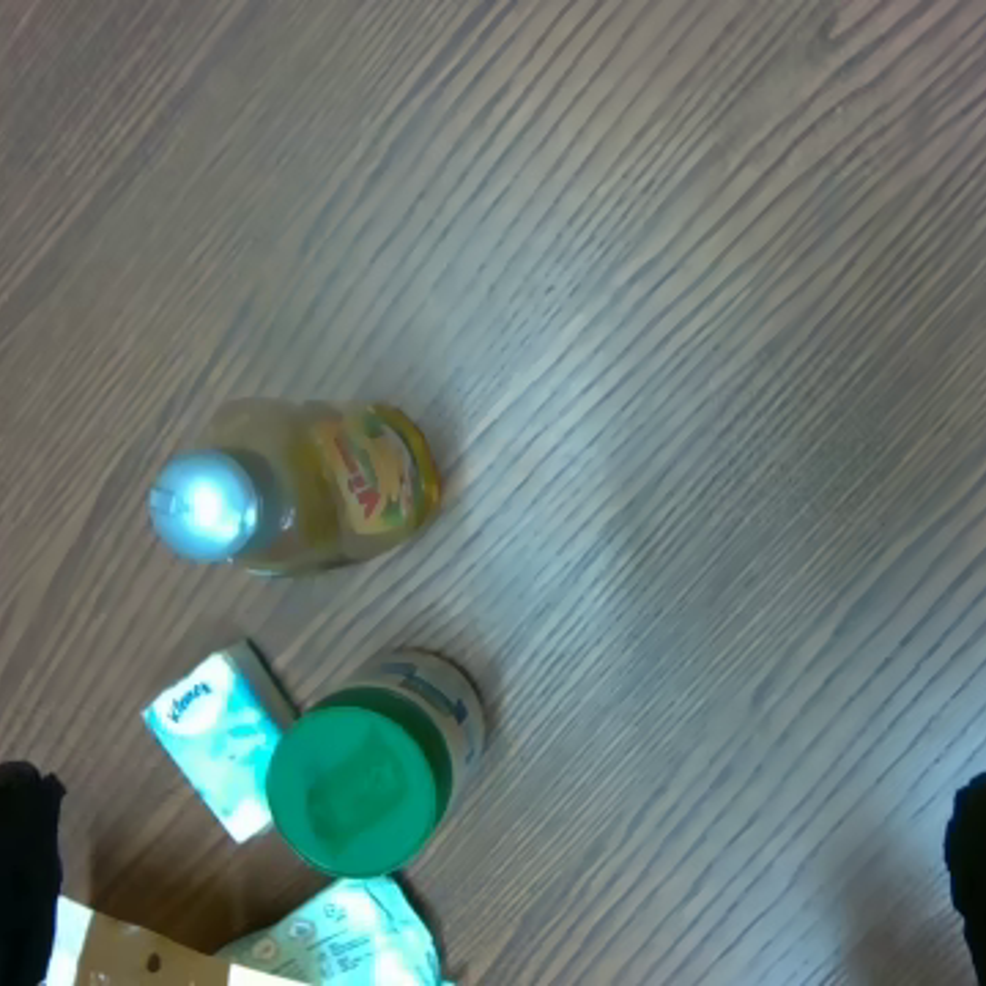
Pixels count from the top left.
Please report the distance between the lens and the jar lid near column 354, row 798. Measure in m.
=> It's about 0.324 meters away.
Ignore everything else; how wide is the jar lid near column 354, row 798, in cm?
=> I'd say 6.5 centimeters.
